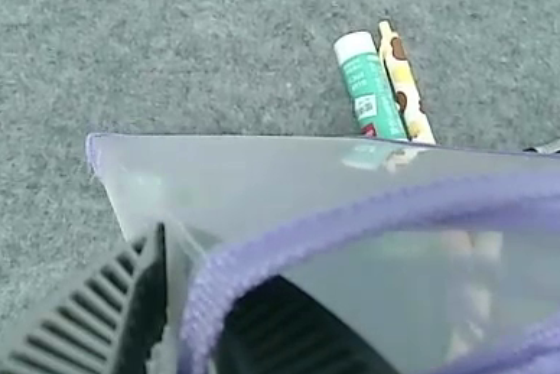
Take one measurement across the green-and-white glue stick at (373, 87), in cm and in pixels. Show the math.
Real span ~ 1.9 cm
Edges: (351, 95), (388, 83)
Span in pixels = sqrt((388 - 351)**2 + (95 - 83)**2) = 39 px
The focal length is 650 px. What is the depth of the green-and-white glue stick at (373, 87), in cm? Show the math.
Depth = focal length * real span / span in pixels = 650 * 1.9 / 39 = 31.7 cm
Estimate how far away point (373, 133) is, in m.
0.314
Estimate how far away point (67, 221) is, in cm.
29.2
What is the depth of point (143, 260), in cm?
12.1
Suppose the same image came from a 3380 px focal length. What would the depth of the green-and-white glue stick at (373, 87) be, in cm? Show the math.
Depth = focal length * real span / span in pixels = 3380 * 1.9 / 39 = 164.7 cm
